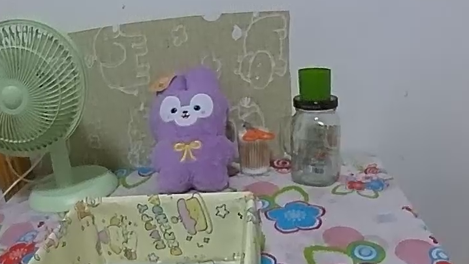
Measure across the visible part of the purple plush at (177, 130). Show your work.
True span ≈ 12.8 cm
Edges: (151, 132), (227, 128)
Span in pixels = √((227 - 151)² + (132 - 128)²) = 76 px
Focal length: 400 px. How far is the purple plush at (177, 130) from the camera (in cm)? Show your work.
Distance = focal length · true span / span in pixels = 400 · 12.8 / 76 = 67.4 cm
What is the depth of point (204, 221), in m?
0.42
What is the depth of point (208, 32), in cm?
68.6
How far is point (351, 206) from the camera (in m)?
0.58
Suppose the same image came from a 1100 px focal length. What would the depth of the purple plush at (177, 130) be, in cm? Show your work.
Distance = focal length · true span / span in pixels = 1100 · 12.8 / 76 = 185.3 cm
